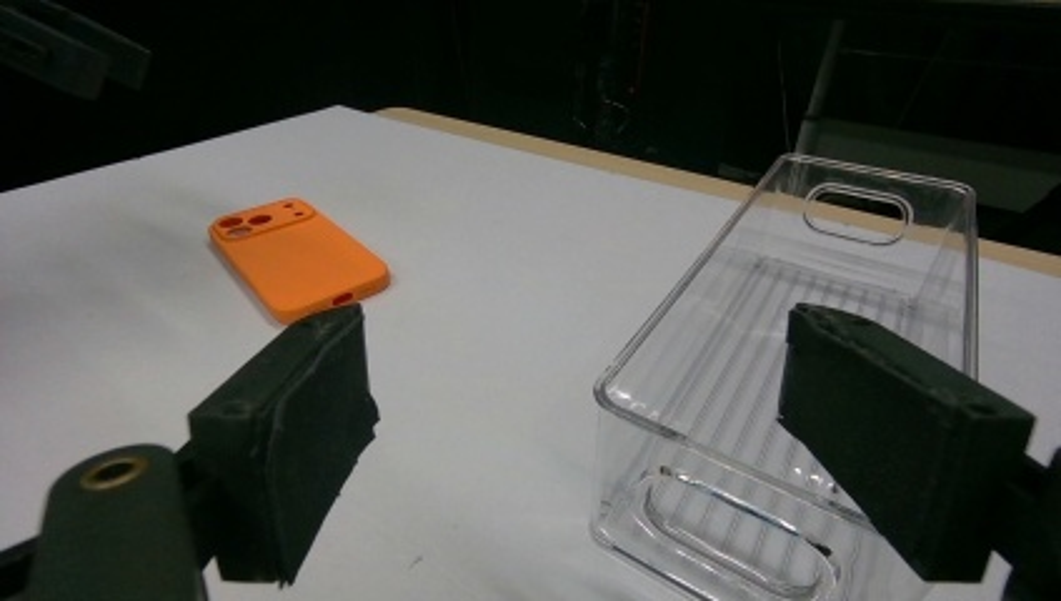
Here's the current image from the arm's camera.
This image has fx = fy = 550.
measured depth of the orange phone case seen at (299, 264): 35 centimeters
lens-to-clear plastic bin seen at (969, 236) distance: 24 centimeters
